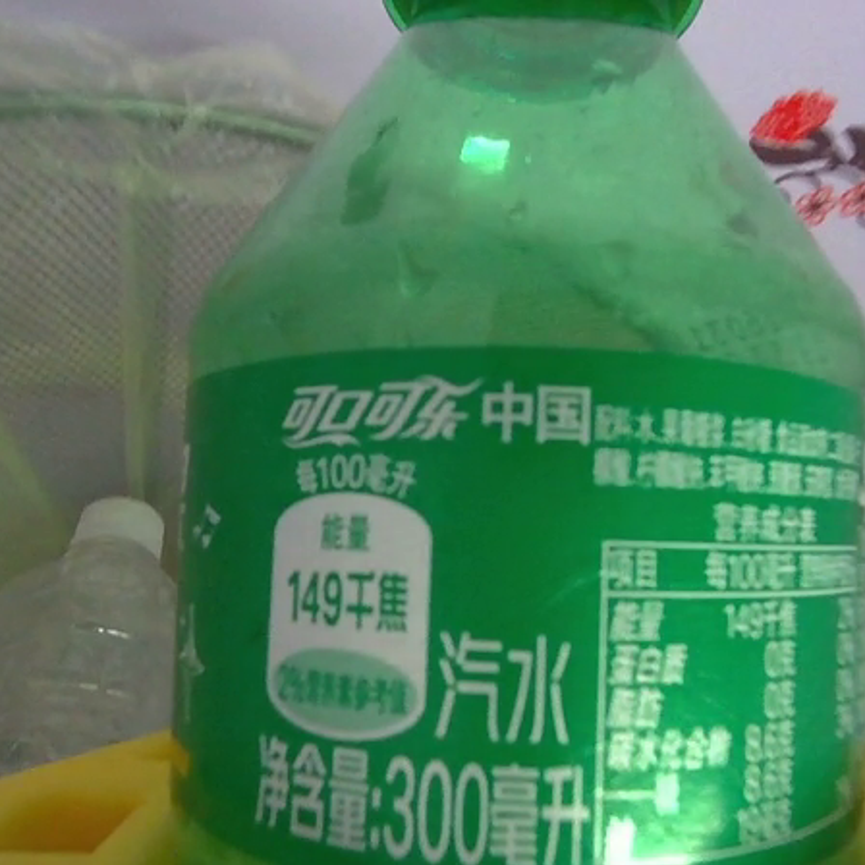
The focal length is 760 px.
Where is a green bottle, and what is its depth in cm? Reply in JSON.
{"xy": [526, 580], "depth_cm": 5.5}
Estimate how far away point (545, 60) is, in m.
0.07
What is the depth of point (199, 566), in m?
0.07
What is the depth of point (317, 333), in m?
0.06
